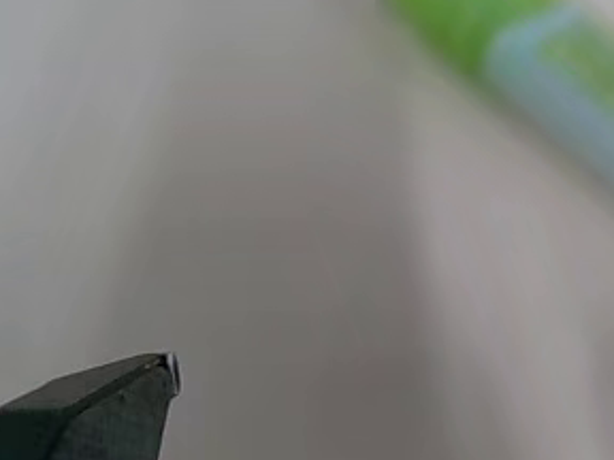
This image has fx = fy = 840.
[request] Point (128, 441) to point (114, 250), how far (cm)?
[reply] approx. 7.1 cm
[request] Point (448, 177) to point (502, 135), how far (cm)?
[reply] approx. 1.6 cm
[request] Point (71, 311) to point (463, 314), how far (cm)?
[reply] approx. 6.6 cm
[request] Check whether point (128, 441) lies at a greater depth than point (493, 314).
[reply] no
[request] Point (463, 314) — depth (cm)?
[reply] approx. 14.3 cm
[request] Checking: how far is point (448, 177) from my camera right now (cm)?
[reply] approx. 16.4 cm
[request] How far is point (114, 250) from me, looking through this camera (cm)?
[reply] approx. 15.7 cm
